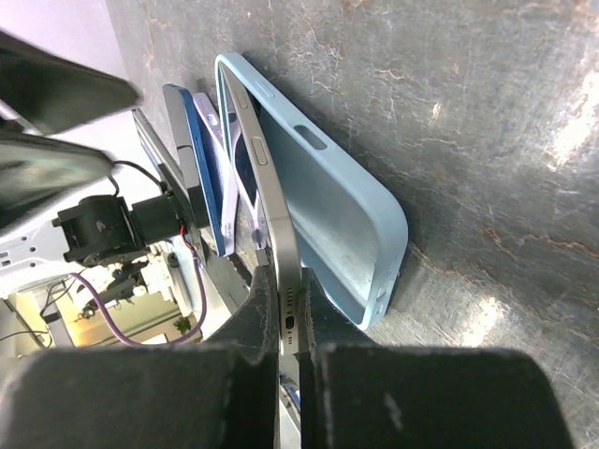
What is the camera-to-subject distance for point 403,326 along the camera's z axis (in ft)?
0.493

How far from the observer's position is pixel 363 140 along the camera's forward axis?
133 mm

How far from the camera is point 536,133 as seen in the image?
80mm

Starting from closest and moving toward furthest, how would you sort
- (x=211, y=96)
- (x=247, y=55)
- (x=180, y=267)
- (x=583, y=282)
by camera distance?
1. (x=583, y=282)
2. (x=247, y=55)
3. (x=211, y=96)
4. (x=180, y=267)

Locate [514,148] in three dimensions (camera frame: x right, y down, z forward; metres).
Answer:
(0.051, -0.018, 0.085)

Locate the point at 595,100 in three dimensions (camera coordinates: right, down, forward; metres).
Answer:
(0.057, -0.024, 0.069)

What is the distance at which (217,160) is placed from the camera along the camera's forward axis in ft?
0.871

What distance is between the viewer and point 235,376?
1.41 inches

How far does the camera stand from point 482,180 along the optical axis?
96mm

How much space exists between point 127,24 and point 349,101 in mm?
446

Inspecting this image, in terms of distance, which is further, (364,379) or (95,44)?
(95,44)

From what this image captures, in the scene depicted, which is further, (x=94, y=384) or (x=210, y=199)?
(x=210, y=199)

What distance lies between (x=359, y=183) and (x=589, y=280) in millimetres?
66

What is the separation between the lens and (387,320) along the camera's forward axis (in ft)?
0.526

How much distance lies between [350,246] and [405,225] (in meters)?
0.044

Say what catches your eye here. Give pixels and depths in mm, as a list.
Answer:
- light-blue phone case (328, 215): 170 mm

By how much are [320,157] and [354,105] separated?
0.073 feet

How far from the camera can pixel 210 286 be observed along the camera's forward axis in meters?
0.556
